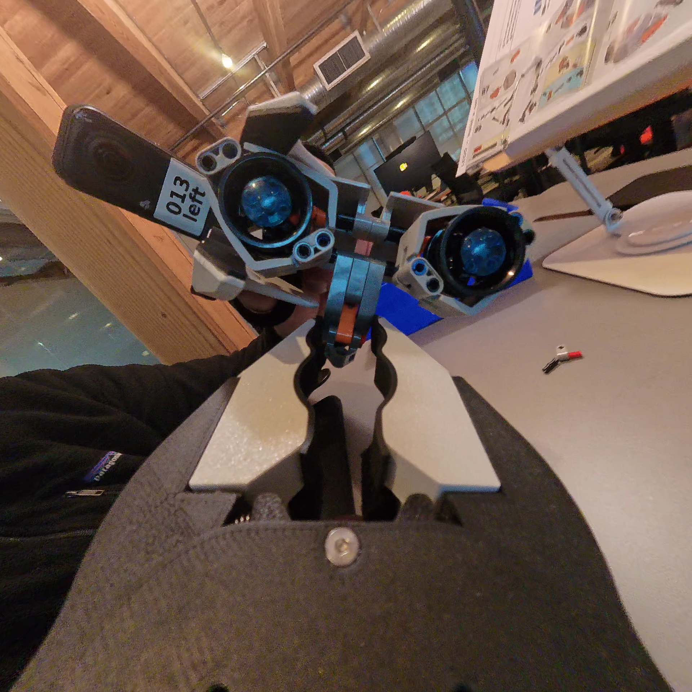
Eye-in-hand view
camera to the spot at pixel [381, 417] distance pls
7.9 centimeters
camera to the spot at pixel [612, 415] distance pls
20.3 centimeters
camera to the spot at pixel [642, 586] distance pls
13.4 centimeters
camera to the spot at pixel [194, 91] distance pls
370.0 centimeters
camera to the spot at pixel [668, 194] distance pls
37.9 centimeters
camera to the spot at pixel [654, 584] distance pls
13.2 centimeters
